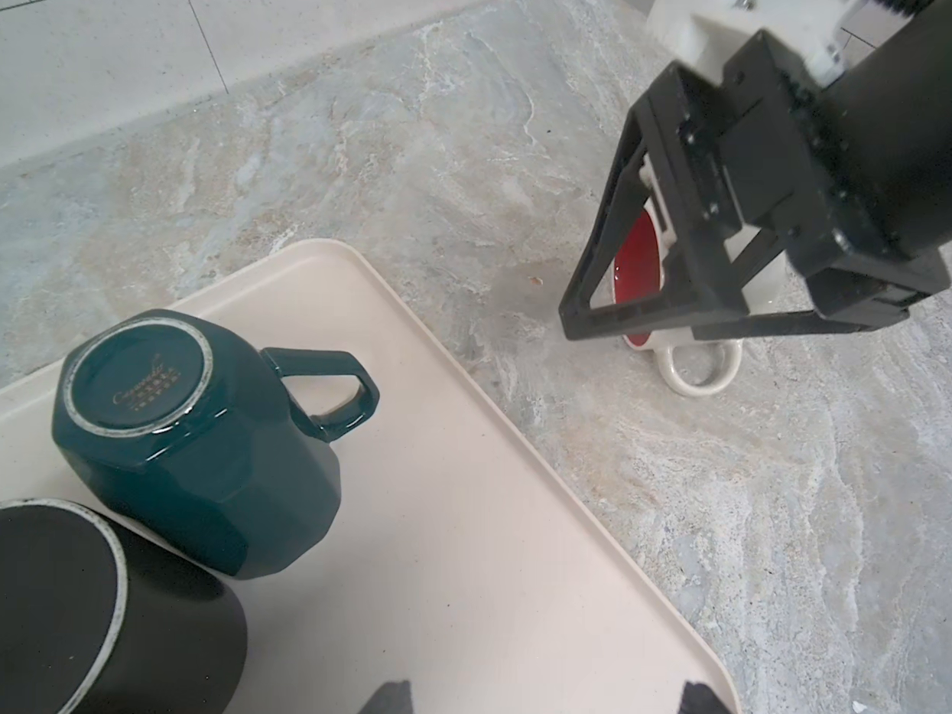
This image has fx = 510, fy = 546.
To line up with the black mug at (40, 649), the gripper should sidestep left.
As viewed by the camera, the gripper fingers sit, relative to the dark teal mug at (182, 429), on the right.
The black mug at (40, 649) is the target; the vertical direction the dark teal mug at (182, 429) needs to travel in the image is down.
